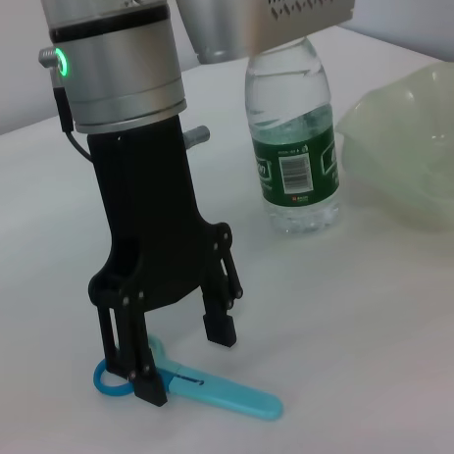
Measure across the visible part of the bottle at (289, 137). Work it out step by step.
Real span ≈ 5.5 cm
Endpoints: (254, 144), (332, 130)
Apparent span = √((332 − 254)² + (144 − 130)²) = 79 px
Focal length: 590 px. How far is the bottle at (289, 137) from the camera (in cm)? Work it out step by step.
Distance from the camera = focal length × real span / apparent span = 590 × 5.5 / 79 = 41.1 cm
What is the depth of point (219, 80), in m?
0.79
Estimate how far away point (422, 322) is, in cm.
36.3
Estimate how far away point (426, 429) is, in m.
0.30
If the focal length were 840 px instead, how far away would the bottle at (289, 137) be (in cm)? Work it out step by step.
Distance from the camera = focal length × real span / apparent span = 840 × 5.5 / 79 = 58.5 cm
